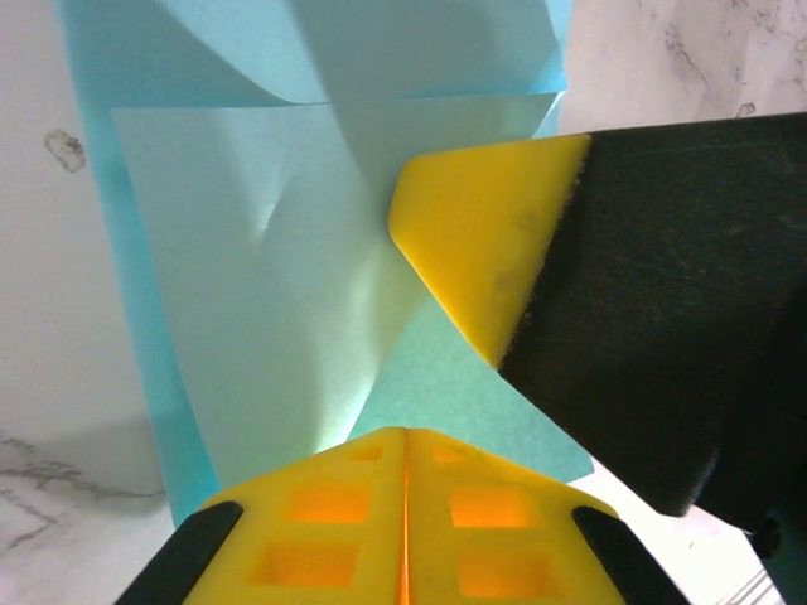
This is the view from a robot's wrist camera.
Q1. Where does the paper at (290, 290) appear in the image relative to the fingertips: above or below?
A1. Above.

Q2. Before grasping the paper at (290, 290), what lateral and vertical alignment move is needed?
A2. Left: 2.1 centimetres, up: 3.0 centimetres.

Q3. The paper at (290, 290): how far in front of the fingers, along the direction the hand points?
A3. 1.0 centimetres.

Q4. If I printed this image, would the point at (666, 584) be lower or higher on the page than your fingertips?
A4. Lower.

